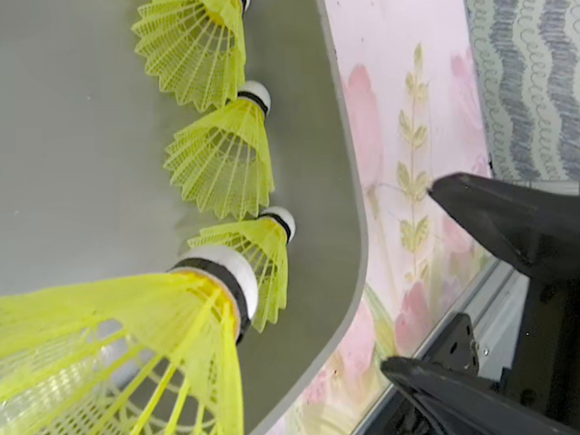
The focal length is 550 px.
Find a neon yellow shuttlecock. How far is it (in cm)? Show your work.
Position in the image: (188, 30)
Opposite edges: (145, 63), (242, 32)
Apparent size = √((242 − 145)² + (63 − 32)²) = 102 px
Actual size ≈ 5.7 cm
Depth = focal length × actual size / apparent size = 550 × 5.7 / 102 = 30.7 cm
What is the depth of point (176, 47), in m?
0.311
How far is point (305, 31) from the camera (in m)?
0.330
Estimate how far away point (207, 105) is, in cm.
31.5
